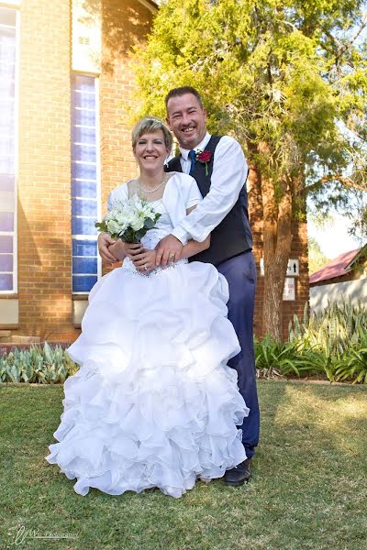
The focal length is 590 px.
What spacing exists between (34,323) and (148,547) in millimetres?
7660

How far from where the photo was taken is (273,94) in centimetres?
887

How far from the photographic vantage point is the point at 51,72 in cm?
1043

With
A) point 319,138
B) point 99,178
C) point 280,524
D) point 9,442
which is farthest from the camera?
point 99,178

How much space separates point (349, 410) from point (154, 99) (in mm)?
5916

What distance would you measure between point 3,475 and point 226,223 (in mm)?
2138

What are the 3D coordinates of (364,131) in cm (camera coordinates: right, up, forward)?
(287, 228, 935)

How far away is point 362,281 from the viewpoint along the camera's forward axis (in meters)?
23.8

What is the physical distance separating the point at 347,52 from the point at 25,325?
23.1 ft

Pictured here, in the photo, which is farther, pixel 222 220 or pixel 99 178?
pixel 99 178

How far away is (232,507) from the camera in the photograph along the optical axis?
10.4ft

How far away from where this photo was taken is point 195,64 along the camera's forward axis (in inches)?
360

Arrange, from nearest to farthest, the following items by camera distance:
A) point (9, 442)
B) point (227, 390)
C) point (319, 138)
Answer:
point (227, 390) → point (9, 442) → point (319, 138)

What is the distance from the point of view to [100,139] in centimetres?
1087

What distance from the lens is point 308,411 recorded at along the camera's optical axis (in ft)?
18.7

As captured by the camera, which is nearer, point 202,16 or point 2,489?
point 2,489

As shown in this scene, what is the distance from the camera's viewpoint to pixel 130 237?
3562 millimetres

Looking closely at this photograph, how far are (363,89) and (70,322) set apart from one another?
608 centimetres

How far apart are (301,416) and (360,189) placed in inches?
215

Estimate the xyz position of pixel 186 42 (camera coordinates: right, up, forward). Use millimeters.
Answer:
(51, 3660, 9281)

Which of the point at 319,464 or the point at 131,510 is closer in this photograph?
the point at 131,510

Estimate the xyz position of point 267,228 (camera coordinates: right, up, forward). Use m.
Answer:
(1.54, 0.85, 10.82)

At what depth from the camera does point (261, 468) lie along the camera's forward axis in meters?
3.89
